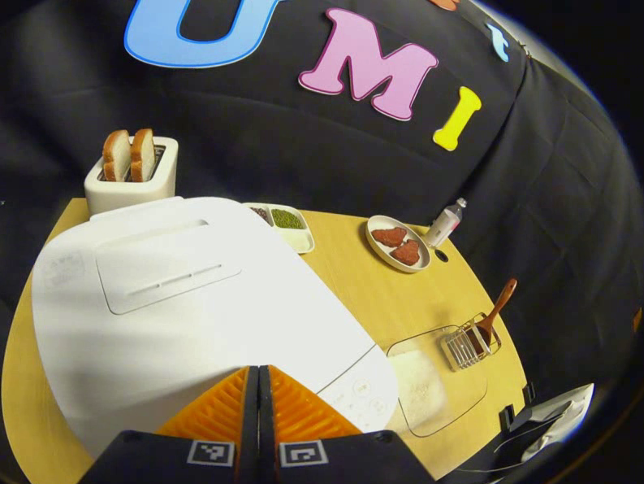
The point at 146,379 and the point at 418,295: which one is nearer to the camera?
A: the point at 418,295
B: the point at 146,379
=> B: the point at 146,379
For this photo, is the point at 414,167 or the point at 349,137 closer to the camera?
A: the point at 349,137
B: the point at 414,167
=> A: the point at 349,137
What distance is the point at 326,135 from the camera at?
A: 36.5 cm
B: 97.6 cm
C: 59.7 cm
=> C: 59.7 cm
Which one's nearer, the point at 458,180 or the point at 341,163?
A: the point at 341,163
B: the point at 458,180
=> A: the point at 341,163
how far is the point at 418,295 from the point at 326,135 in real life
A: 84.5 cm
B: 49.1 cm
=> B: 49.1 cm
